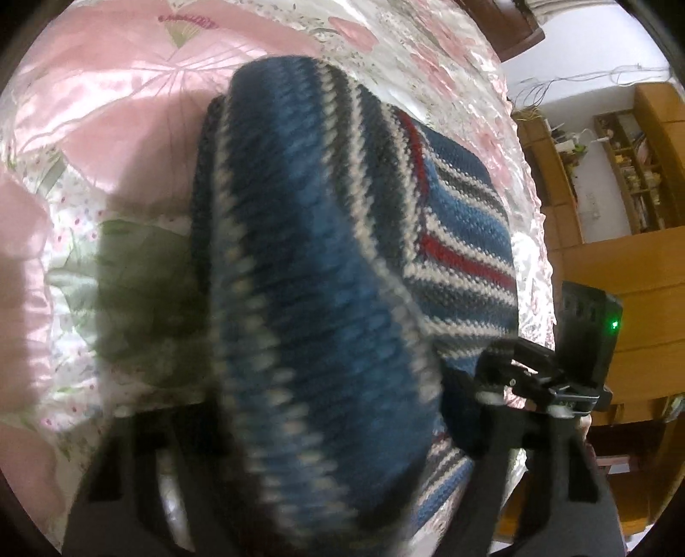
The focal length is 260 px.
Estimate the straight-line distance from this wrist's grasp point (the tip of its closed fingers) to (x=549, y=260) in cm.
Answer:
198.9

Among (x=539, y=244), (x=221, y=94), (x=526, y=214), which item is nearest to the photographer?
(x=221, y=94)

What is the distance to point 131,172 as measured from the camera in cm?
7.1

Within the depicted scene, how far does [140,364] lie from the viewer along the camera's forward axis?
0.229 feet

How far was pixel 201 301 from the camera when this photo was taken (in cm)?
9.1

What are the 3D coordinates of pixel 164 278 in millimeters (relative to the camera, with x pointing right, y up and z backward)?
(-67, 1, -81)

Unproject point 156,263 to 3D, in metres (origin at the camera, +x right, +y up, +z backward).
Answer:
(-0.070, 0.007, -0.080)

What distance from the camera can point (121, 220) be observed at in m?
0.07

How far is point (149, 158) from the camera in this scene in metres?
0.08

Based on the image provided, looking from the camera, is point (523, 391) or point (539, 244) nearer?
point (523, 391)

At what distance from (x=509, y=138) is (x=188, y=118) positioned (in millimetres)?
912

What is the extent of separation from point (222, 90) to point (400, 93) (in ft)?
0.68

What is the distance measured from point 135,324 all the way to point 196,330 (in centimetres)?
2.5

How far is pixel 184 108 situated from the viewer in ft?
0.28

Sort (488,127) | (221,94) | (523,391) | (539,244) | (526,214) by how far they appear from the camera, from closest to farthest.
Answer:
(221,94)
(523,391)
(488,127)
(526,214)
(539,244)

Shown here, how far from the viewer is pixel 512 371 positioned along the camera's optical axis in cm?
15.9

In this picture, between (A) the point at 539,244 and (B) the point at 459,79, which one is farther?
(A) the point at 539,244

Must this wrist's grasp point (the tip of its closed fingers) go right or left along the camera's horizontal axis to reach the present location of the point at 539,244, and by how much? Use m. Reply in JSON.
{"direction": "right", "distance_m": 0.625}

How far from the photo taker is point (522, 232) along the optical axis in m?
0.50

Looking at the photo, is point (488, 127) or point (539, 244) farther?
point (539, 244)

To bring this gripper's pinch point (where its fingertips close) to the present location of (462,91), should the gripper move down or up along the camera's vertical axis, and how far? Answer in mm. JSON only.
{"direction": "up", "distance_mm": 456}

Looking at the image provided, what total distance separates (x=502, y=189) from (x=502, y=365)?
0.45 meters

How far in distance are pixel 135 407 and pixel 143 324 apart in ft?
0.11

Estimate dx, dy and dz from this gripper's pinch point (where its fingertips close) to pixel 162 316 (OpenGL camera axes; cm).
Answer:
(-6.6, 2.2, 5.1)

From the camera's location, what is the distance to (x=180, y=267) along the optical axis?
8.6 centimetres

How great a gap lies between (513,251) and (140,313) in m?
0.56

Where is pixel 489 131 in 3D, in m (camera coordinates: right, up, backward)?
(0.354, 0.363, -0.491)
